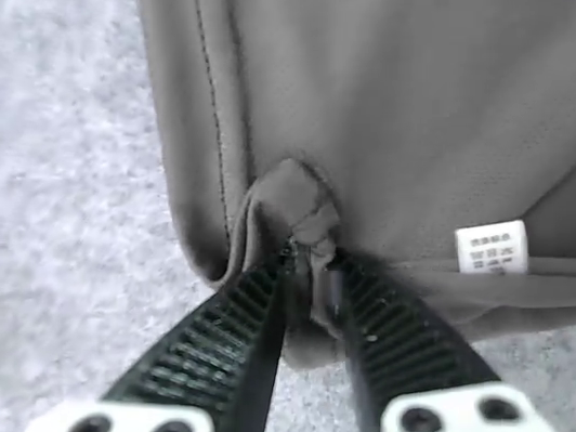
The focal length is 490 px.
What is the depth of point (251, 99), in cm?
11.1
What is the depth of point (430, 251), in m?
0.12
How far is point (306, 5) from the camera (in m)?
0.10
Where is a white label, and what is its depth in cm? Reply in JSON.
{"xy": [493, 246], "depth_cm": 11.9}
